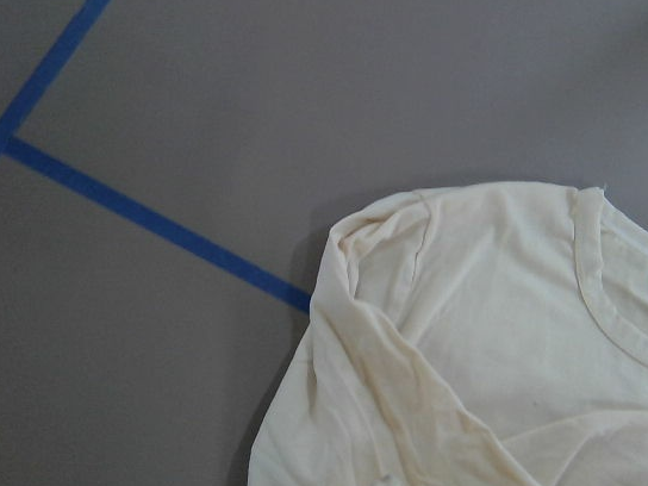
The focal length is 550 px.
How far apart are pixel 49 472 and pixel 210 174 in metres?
0.162

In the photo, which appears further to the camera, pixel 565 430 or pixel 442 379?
pixel 565 430

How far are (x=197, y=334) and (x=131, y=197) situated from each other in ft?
0.257

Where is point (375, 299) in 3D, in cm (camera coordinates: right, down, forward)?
(2.9, 3.2, 31.1)

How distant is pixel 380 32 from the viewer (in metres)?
0.347

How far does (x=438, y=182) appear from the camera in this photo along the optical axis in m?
0.340

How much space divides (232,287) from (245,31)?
0.490 ft

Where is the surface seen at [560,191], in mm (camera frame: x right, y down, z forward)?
(155, -34, 360)

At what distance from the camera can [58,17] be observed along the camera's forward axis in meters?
0.295

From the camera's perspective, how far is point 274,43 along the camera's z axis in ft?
1.069

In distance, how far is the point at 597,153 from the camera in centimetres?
37.8

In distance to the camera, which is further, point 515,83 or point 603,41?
point 603,41

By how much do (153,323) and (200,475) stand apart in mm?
78

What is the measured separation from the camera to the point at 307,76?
1.076ft

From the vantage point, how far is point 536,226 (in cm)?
35.0

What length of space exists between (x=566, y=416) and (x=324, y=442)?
0.148 meters

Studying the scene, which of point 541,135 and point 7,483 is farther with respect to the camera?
point 541,135

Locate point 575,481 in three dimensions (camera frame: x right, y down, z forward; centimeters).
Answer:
(14.5, 13.7, 31.6)

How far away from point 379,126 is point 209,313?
150 millimetres

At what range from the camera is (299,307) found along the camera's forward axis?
0.303 metres

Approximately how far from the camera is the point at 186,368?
281 millimetres

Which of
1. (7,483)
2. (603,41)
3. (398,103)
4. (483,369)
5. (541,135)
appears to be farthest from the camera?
(603,41)

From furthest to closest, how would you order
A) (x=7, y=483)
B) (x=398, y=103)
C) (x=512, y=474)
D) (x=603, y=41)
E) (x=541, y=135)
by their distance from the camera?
1. (x=603, y=41)
2. (x=541, y=135)
3. (x=398, y=103)
4. (x=512, y=474)
5. (x=7, y=483)
